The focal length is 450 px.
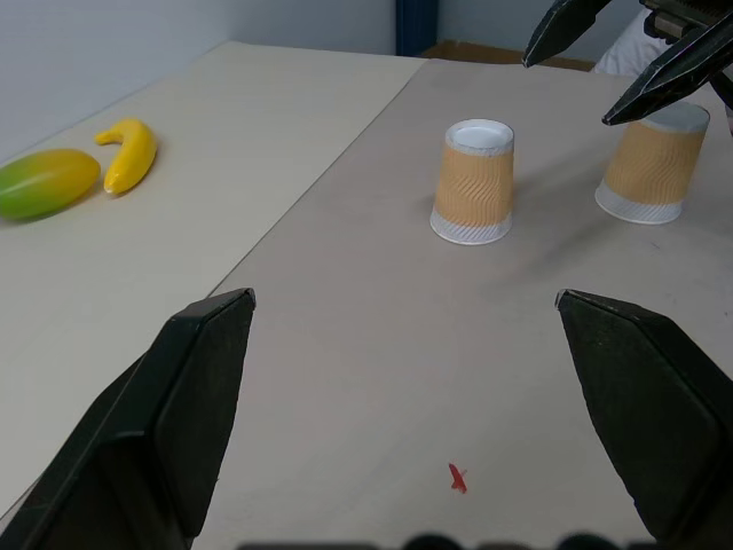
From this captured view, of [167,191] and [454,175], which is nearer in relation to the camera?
[454,175]

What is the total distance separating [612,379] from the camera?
0.083 meters

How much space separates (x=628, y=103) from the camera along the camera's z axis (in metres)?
0.196

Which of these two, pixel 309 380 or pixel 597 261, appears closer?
pixel 309 380

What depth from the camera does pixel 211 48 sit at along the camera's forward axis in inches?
30.64

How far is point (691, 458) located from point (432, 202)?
0.372 metres

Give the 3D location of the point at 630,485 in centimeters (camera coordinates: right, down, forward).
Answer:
(4.5, 3.5, 7.7)

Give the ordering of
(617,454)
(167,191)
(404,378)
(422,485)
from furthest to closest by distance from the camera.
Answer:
(167,191)
(404,378)
(422,485)
(617,454)

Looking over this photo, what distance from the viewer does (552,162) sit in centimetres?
45.9

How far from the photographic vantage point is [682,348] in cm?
7.0

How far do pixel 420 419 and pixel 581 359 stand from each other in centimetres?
18.1

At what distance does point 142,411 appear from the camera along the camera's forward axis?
0.061 meters

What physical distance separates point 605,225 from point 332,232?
233 millimetres

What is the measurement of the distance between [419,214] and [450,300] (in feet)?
0.353

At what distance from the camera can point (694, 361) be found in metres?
0.068

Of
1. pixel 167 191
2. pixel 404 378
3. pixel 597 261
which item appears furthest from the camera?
pixel 167 191

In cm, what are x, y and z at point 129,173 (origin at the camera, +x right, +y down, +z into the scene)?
(-24.9, -11.0, 47.2)

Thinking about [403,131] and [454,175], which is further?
[403,131]

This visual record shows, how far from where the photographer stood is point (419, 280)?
35.0 centimetres

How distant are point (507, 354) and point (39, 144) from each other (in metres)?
0.600

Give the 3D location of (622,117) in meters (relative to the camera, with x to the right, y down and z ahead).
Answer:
(0.114, -0.072, 0.201)

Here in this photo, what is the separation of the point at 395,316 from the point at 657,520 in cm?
25.7

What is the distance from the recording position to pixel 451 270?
355 mm
